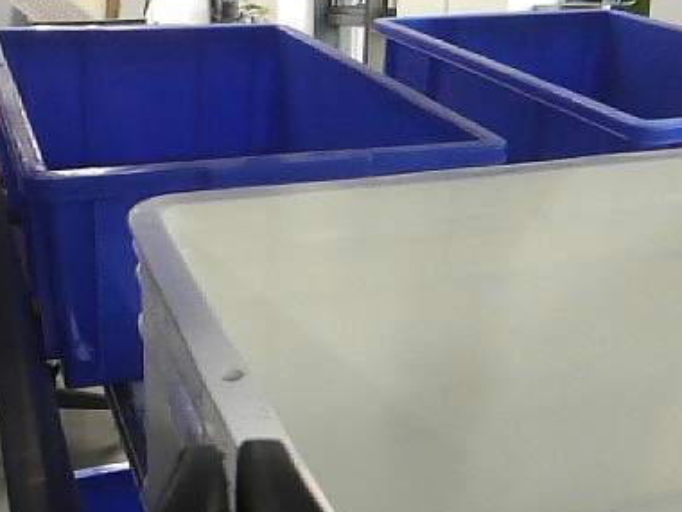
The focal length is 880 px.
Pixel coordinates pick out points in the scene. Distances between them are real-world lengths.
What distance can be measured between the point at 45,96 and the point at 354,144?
392 mm

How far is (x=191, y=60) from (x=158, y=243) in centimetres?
74.1

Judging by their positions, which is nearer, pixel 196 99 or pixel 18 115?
pixel 18 115

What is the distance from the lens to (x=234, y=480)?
0.110m

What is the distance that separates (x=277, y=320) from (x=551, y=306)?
0.150m

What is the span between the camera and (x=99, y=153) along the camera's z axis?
1034 millimetres

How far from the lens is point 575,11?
44.82 inches

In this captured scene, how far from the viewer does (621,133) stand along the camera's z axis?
0.659m

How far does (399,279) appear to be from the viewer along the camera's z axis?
0.437 m

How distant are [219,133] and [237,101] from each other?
0.144ft

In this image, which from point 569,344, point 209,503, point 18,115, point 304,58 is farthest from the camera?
point 304,58

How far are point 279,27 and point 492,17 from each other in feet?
0.864

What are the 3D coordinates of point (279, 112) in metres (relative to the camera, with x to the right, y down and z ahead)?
(-0.073, -0.170, 1.054)

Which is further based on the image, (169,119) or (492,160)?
(169,119)

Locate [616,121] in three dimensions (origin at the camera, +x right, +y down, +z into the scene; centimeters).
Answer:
(19.6, -9.7, 67.8)

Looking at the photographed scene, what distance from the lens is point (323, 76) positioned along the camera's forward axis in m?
0.916

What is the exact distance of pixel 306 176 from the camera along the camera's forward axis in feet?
1.799

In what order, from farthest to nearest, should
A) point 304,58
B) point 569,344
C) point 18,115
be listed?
point 304,58, point 18,115, point 569,344

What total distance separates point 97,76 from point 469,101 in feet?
1.404

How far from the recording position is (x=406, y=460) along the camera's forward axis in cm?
48.0

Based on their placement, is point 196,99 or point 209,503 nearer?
point 209,503

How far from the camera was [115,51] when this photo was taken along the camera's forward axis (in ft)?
3.345

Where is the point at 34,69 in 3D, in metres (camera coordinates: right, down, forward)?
(-0.348, -0.214, 0.989)
